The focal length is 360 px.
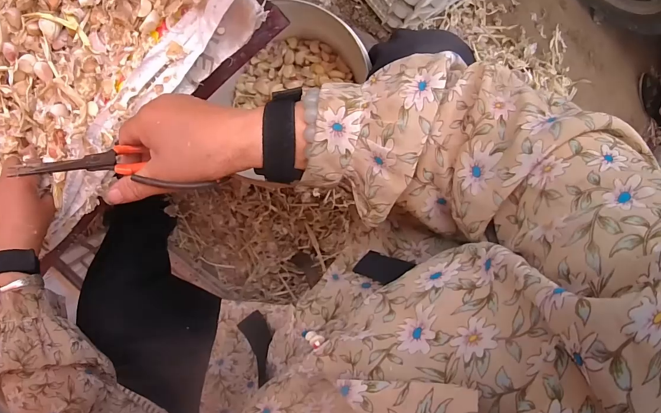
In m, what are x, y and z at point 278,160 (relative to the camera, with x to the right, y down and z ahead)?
(-0.034, -0.031, 0.238)

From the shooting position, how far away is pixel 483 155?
21.0cm

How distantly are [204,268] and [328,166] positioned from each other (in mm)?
628

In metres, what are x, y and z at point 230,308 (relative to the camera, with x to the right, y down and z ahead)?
(-0.113, 0.122, 0.404)

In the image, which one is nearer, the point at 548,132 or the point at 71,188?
the point at 548,132

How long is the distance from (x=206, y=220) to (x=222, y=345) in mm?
361

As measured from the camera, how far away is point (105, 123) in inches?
11.92

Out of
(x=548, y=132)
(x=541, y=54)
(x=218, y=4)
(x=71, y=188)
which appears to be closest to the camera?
(x=548, y=132)

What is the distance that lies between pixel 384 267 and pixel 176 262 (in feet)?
1.823

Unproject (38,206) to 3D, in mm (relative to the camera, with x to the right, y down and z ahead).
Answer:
(-281, 10, 271)

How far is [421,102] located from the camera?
0.683 ft

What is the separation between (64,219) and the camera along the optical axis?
13.59 inches

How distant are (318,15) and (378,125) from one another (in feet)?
1.101

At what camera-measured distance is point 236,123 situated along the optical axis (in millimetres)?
233

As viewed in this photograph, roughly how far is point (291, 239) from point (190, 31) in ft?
1.673

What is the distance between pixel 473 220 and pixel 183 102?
0.215 meters

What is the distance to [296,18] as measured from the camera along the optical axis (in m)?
0.500

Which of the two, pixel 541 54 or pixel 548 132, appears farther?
pixel 541 54

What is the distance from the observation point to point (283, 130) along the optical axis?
0.752 feet

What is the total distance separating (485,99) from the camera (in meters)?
0.203

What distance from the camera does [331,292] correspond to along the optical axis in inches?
13.29

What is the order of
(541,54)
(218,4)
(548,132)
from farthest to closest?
(541,54)
(218,4)
(548,132)
